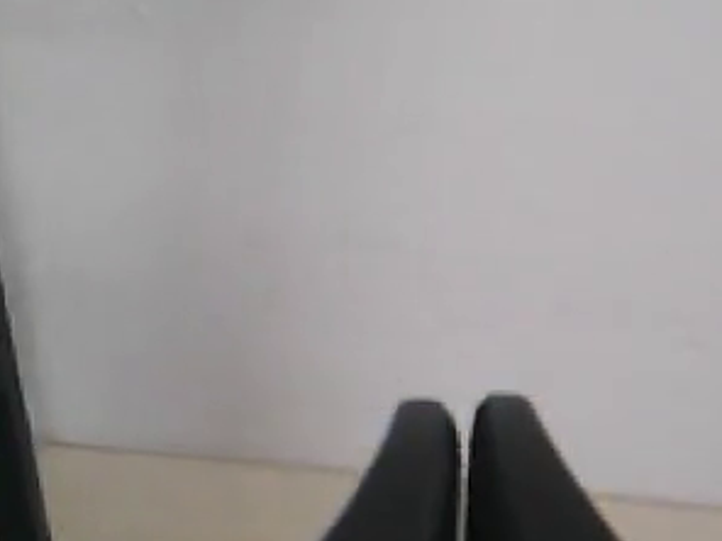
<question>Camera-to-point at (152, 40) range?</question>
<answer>52.6 centimetres.</answer>
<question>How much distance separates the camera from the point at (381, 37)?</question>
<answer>50.2 centimetres.</answer>
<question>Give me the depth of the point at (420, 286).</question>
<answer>57.8 centimetres.</answer>
